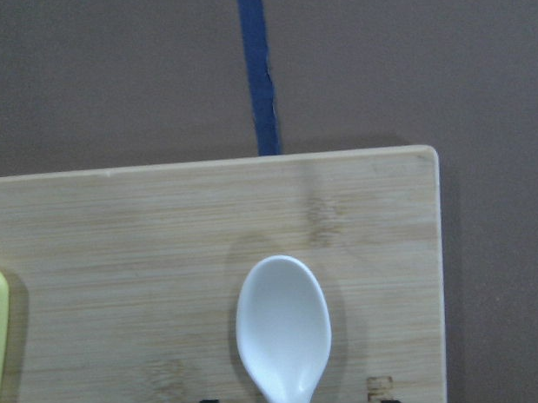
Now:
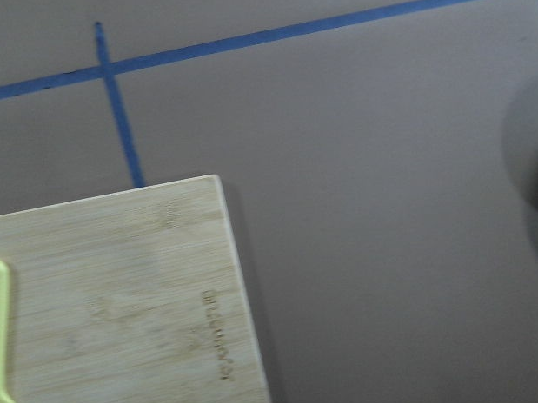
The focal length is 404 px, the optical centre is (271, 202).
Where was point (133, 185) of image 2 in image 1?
[259, 146]
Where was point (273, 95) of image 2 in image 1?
out of view
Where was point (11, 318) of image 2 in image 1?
[14, 375]
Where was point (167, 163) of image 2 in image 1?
[331, 110]
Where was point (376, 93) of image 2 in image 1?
out of view
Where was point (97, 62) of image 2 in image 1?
out of view
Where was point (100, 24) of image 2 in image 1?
out of view
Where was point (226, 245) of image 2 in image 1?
[434, 295]
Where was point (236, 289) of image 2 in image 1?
[439, 383]
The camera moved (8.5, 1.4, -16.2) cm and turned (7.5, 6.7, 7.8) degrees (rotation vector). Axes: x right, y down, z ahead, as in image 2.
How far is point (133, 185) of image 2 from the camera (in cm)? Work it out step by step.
In image 1: (259, 146)
Lens distortion: small
With the camera's turn undone = (259, 146) rotated by (-7.5, -6.7, -7.8) degrees = (208, 204)
Parallax in x = 208 - 133 = 75 px
Pixels from centre = 208 - 271 = -63 px
Depth = (focal length * move right - pixels from centre * move ahead) / parallax = (404 * 8.5 - (-63) * (-16.2)) / 75 = (3434 - 1020.6) / 75 = 2413.4 / 75 = 32.2 cm
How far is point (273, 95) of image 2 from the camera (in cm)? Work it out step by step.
In image 1: out of view, so can't triangulate
Estimated depth ≈ 33.7 cm
